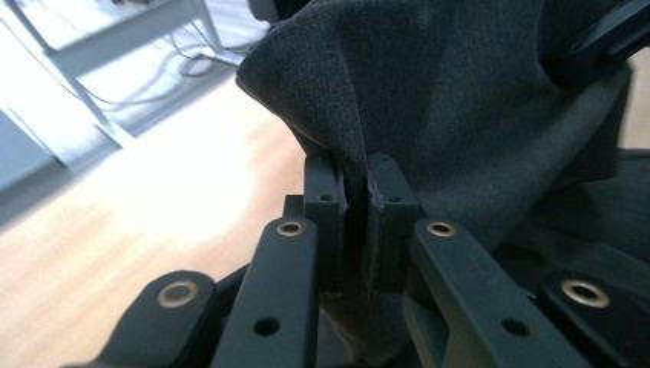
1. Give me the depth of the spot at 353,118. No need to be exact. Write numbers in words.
ten centimetres
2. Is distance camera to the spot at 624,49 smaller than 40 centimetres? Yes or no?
yes
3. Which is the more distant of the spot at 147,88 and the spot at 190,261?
the spot at 147,88
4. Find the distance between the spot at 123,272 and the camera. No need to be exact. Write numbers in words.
twenty-eight centimetres
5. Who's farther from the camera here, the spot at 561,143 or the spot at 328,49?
the spot at 561,143
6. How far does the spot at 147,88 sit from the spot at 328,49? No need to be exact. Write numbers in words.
two hundred twenty-six centimetres
